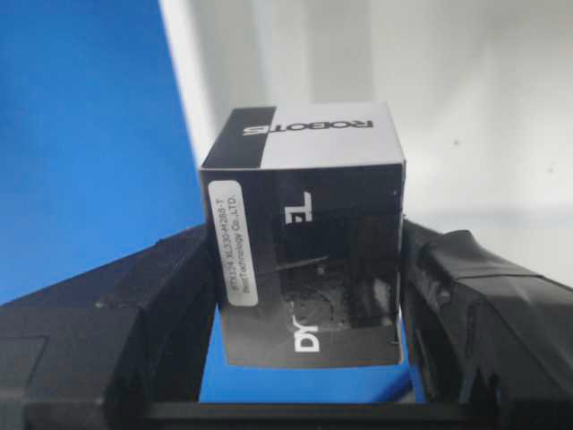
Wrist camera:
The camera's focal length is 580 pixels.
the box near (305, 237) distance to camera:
13.5 cm
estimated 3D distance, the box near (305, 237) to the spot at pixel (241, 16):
11.8 cm
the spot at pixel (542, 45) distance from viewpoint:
21.1 cm
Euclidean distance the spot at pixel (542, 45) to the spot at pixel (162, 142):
15.5 cm
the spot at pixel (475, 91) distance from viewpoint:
22.2 cm
